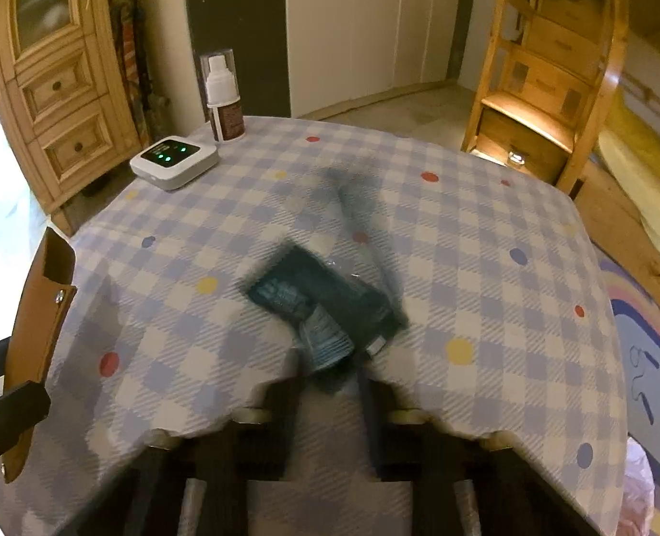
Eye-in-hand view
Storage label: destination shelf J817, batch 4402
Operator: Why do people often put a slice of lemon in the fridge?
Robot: People often do it to help freshen up unpleasant smells.
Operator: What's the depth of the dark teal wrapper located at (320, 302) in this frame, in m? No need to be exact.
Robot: 0.13 m.
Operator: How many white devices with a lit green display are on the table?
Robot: There is one white device with a lit green display.
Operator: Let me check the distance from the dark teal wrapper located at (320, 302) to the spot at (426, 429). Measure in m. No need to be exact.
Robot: 0.07 m.
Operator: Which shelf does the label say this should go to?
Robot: It should go to shelf J817.
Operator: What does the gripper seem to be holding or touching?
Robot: It seems to have a dark teal packet at the tips of its jaws.
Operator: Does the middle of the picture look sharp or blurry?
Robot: Blurry
